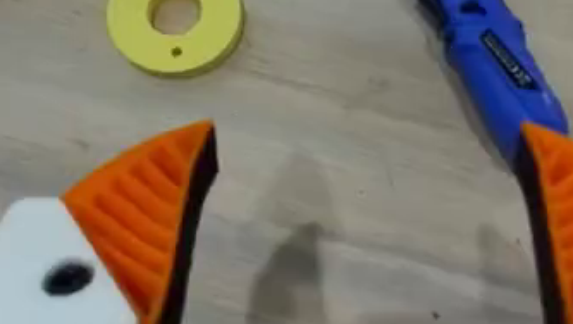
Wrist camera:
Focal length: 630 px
1. Under 60 centimetres from the camera, pixel (195, 85)? True or false?
true
2. Please give distance of pixel (286, 59) from pixel (195, 85). Report lengths in centimeters. Roughly is fine. Say it as you would aloud.
six centimetres
3. what is distance of pixel (92, 100) to the camera
Report lengths in centimeters. Roughly is fine. Say it as you would aloud.
forty-four centimetres
4. What depth does the camera see pixel (362, 233) at? Report lengths in centimeters. Roughly is fine. Say it as you would aloud.
forty-one centimetres
5. What's the camera's distance to pixel (88, 97)? Report lengths in centimeters. Roughly is fine. Say it as you would aloud.
forty-four centimetres
6. What is the direct line distance between pixel (458, 224) and pixel (362, 233)? Report lengths in centimeters. Roughly is fine. Say it as you would aloud.
six centimetres
